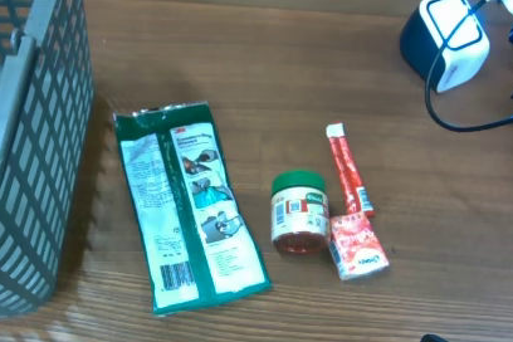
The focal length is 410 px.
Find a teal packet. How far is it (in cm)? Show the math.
Pixel: (203, 254)
Opposite edges: (137, 216), (233, 195)
Apparent size = sqrt((233 - 137)^2 + (216 - 195)^2) = 98 px
True size ≈ 12.3 cm
Distance from the camera = focal length * true size / apparent size = 410 * 12.3 / 98 = 51.5 cm
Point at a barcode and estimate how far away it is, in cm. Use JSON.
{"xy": [177, 274], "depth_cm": 47.3}
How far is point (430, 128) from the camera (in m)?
0.603
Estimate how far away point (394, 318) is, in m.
0.474
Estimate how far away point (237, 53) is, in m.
0.660
